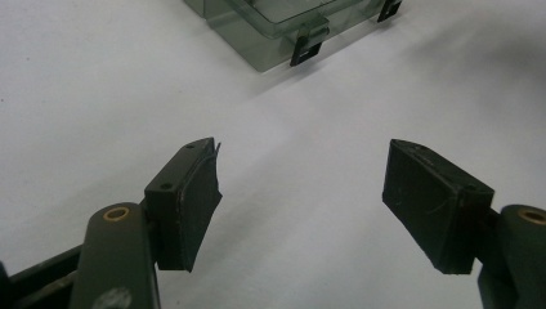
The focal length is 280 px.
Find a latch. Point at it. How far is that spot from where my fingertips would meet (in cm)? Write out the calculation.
Where the fingertips would meet: at (298, 159), depth ~ 11.2 cm
Latch: at (313, 32), depth ~ 18.3 cm
Ahead = object depth - fingertip depth = 18.3 - 11.2 = 7.1 cm
Right of the fingertips ~ 1.7 cm
Down from the fingertips ~ -8.2 cm
Straight-line distance = sqrt(ahead**2 + right**2 + down**2) = sqrt(7.1**2 + 1.7**2 + (-8.2)**2) = 11.0 cm
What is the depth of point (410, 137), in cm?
20.1
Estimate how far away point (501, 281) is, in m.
0.061
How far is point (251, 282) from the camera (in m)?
0.130
